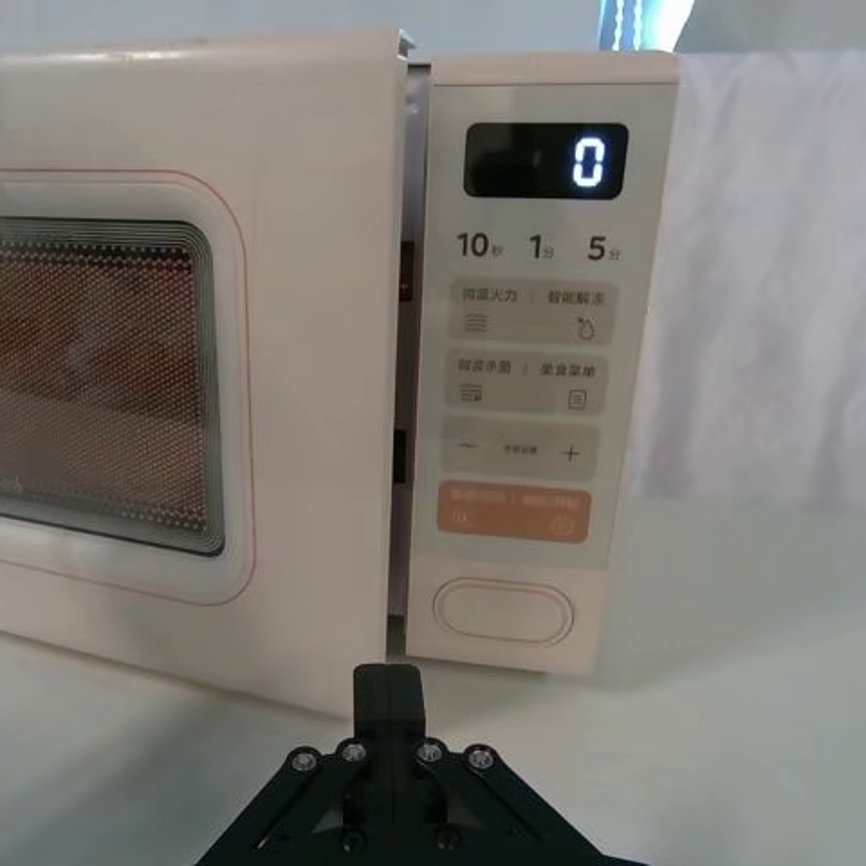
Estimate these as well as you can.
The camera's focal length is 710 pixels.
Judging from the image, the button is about 58 mm long.
